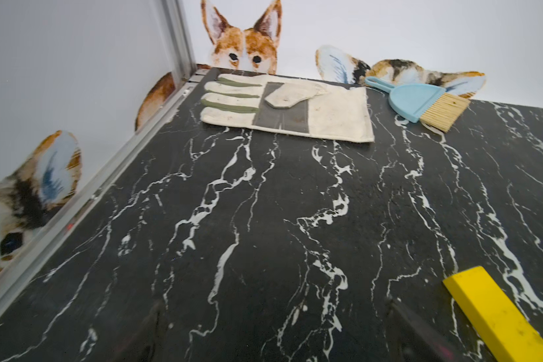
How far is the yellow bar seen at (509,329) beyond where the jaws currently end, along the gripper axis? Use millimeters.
29 millimeters
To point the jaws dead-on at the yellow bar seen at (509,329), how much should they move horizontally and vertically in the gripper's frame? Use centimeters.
15.6 centimeters to the right, 5.9 centimeters down
